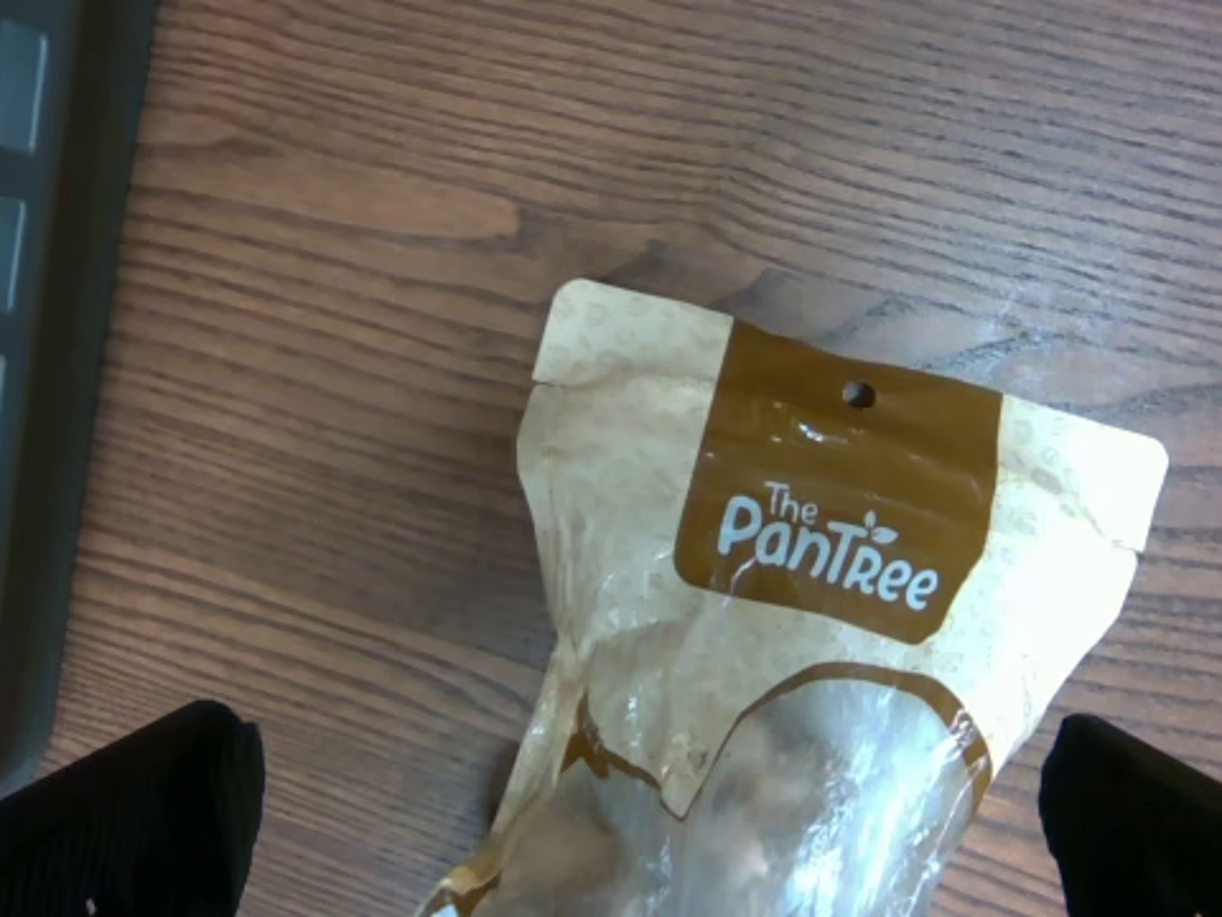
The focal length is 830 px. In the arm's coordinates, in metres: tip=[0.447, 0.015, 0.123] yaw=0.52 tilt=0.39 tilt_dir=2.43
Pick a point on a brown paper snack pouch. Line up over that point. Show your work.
Brown paper snack pouch: at (838, 531)
Where the gripper would land: (692, 578)
Error right in the image ≈ 0.032 m
Error up in the image ≈ 0.011 m
Image right, in the arm's axes = (cos(yaw), sin(yaw)) = (cos(0.52), sin(0.52)) = (0.868, 0.497)
Image up, in the arm's axes = (-sin(yaw), cos(yaw)) = (-0.497, 0.868)
Move = error right × image right + error up × image up = 0.032 × (0.868, 0.497) + 0.011 × (-0.497, 0.868) = (0.022, 0.025) m
Target = tip + move = (0.447, 0.015) + (0.022, 0.025) = (0.469, 0.040) m
Distance to move = √(0.022² + 0.025²) = 0.033 m
Lined up already (within 0.02 m)? 0.033 ≥ 0.02, so no
